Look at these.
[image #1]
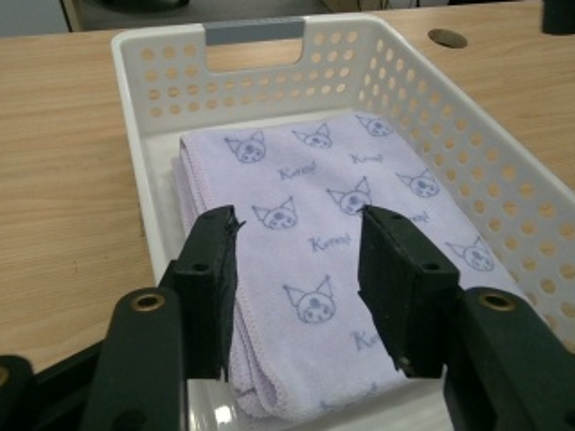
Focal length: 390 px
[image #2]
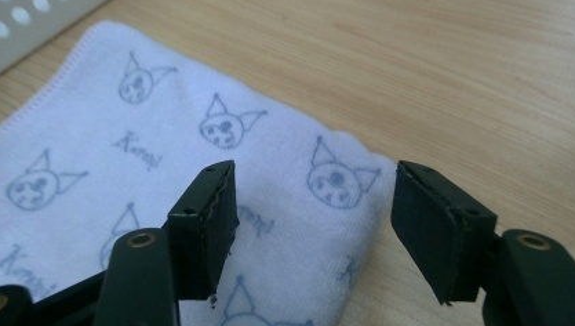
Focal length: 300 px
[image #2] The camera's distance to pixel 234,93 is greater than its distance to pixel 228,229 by 4.7 cm.
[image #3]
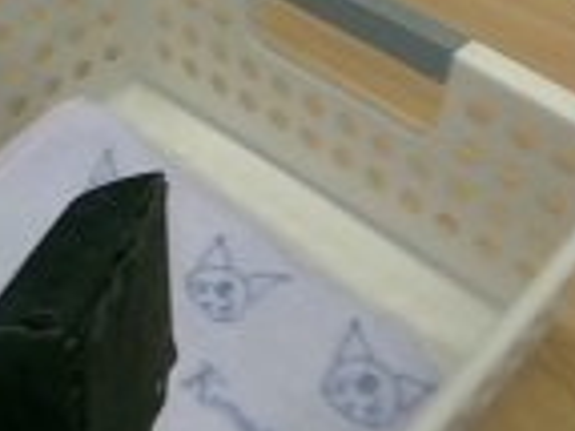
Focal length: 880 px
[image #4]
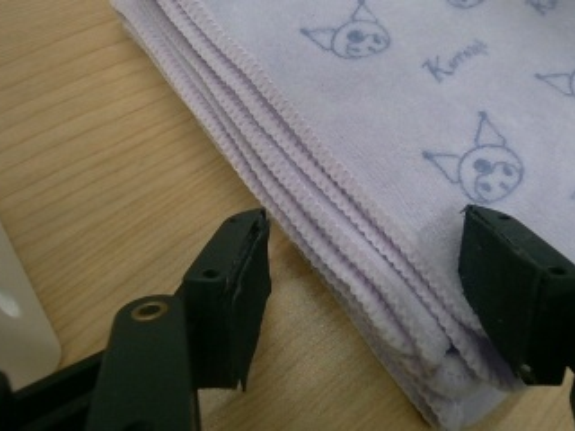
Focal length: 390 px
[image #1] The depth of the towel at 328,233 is 23.9 cm.
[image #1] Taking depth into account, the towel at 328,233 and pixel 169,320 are 18.1 cm apart.
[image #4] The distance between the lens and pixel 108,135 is 14.3 cm.
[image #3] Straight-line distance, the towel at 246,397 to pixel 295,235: 6.6 cm.
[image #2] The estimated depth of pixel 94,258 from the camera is 10.5 cm.
